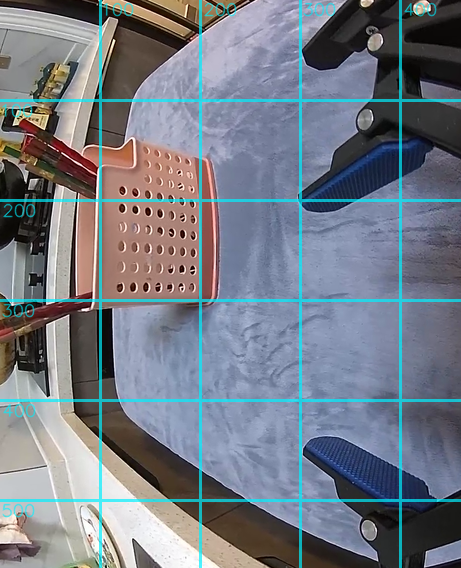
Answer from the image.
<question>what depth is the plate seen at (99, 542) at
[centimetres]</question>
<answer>46.7 centimeters.</answer>
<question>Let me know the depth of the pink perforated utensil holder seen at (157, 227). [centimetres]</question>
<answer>30.2 centimeters.</answer>
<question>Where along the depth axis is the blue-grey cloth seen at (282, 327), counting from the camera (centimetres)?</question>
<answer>28.9 centimeters.</answer>
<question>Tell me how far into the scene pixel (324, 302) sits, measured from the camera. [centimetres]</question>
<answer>25.9 centimeters.</answer>
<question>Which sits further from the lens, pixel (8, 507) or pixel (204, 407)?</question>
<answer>Pixel (8, 507).</answer>
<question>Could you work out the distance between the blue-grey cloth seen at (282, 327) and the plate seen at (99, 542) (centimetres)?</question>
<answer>66.4 centimeters.</answer>
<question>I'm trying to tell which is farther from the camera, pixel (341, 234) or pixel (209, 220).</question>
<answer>Pixel (209, 220).</answer>
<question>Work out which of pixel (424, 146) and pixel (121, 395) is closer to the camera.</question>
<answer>Pixel (424, 146).</answer>
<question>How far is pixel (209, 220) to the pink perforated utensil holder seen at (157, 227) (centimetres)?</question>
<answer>7.2 centimeters.</answer>
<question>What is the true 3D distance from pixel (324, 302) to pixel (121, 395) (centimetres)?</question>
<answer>44.1 centimeters.</answer>
